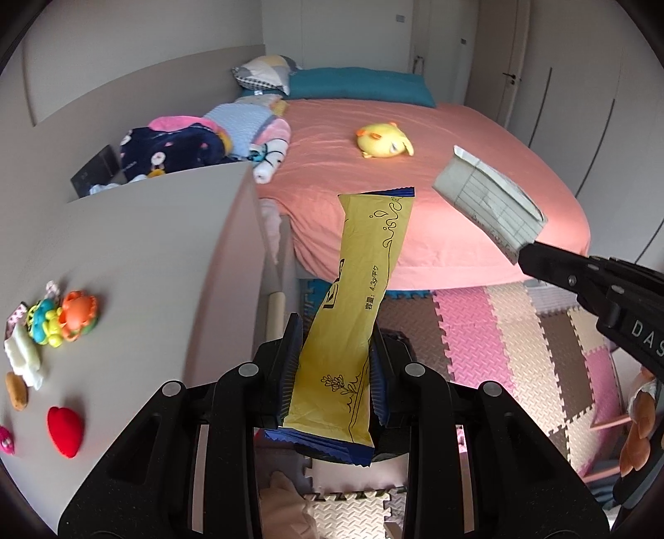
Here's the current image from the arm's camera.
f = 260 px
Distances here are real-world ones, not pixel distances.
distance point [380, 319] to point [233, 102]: 157 centimetres
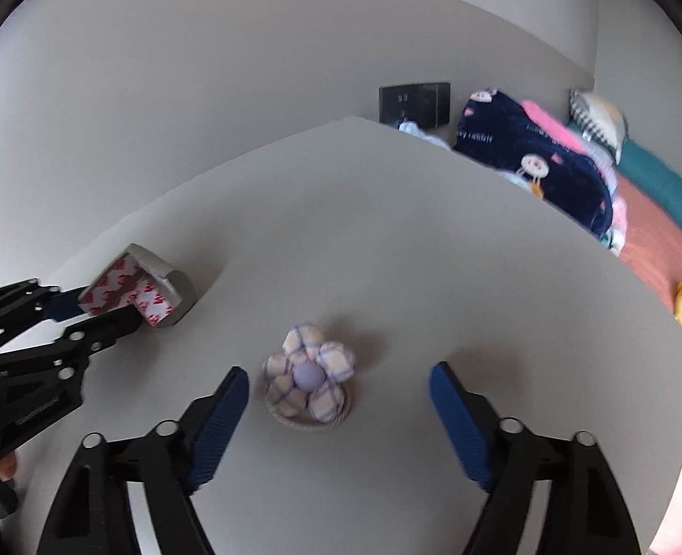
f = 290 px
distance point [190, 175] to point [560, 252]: 35 centimetres
